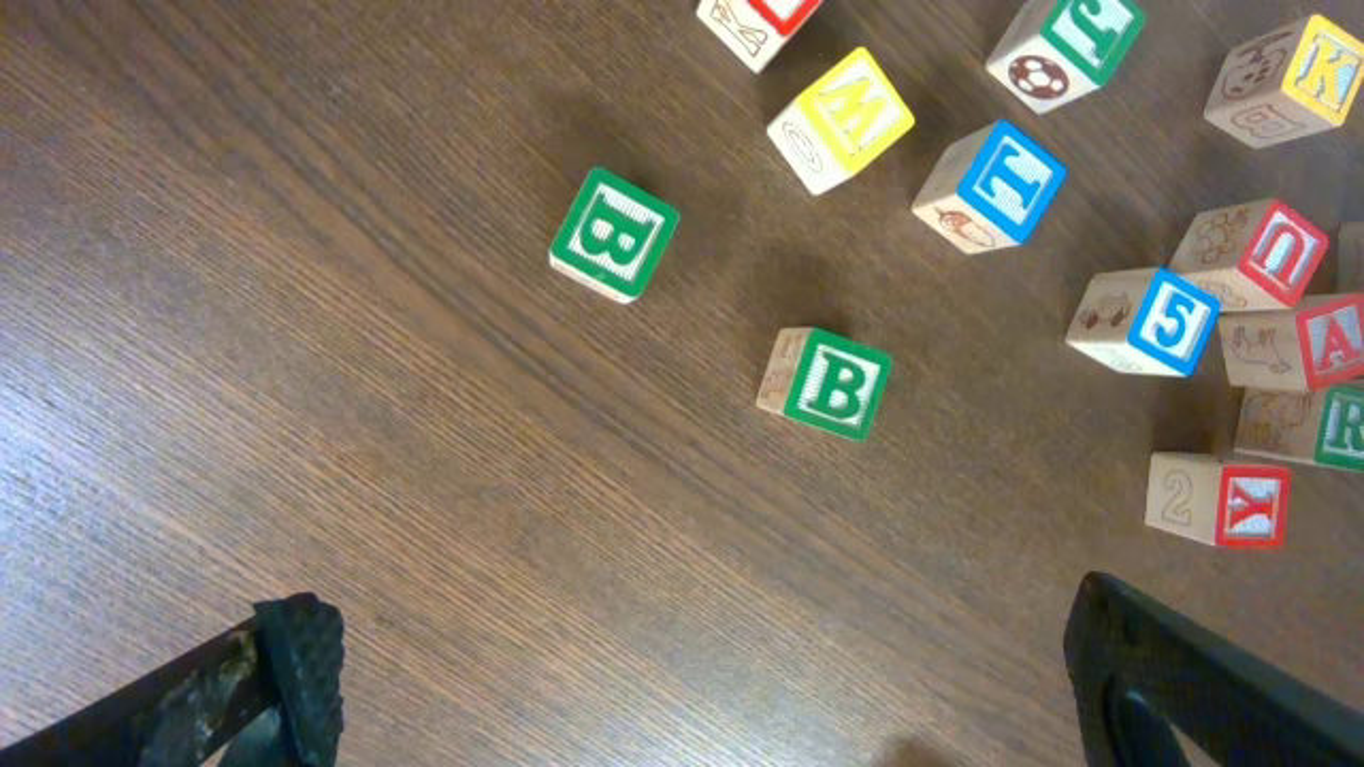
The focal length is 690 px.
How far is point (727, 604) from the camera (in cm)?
25.1
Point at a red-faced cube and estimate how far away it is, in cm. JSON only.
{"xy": [1252, 248], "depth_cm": 24.4}
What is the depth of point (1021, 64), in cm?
24.2
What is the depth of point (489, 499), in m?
0.23
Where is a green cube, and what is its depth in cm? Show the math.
Location: (619, 226)
Edges: (588, 286), (638, 189)
Span in the image = sqrt((638 - 588)**2 + (286 - 189)**2) = 109 px
Real span ~ 3.2 cm
Depth = focal length * real span / span in the image = 690 * 3.2 / 109 = 20.3 cm
